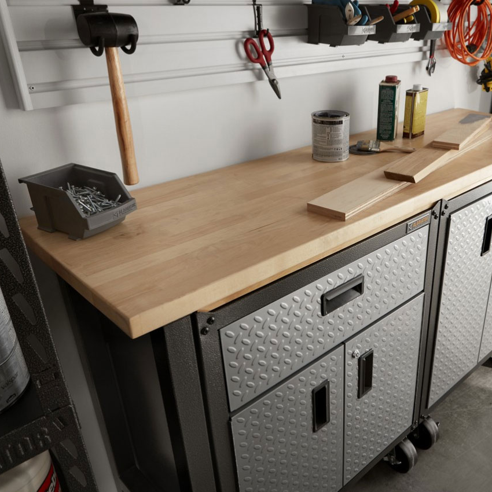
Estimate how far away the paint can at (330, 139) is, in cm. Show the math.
Edge pixels: (330, 109), (330, 162)
Real size across the line of sight ≈ 13.5 cm
Apparent size = 162 − 109 = 53 px
Focal length ≈ 640 px
Depth = focal length × real size / apparent size = 640 × 13.5 / 53 = 163.0 cm
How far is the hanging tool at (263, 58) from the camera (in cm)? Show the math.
Edge pixels: (267, 29), (276, 97)
Real size across the line of sight ≈ 16.7 cm
Apparent size = √((276 − 267)² + (97 − 29)²) = 69 px
Depth = focal length × real size / apparent size = 640 × 16.7 / 69 = 154.9 cm
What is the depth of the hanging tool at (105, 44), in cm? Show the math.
Edge pixels: (82, 0), (138, 182)
Real size across the line of sight ≈ 36.9 cm
Apparent size = √((138 − 82)² + (182 − 0)²) = 190 px
Depth = focal length × real size / apparent size = 640 × 36.9 / 190 = 124.3 cm
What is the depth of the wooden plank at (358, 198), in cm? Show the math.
Edge pixels: (306, 207), (410, 183)
Real size across the line of sight ≈ 22.2 cm
Apparent size = √((410 − 306)² + (207 − 183)²) = 107 px
Depth = focal length × real size / apparent size = 640 × 22.2 / 107 = 132.8 cm
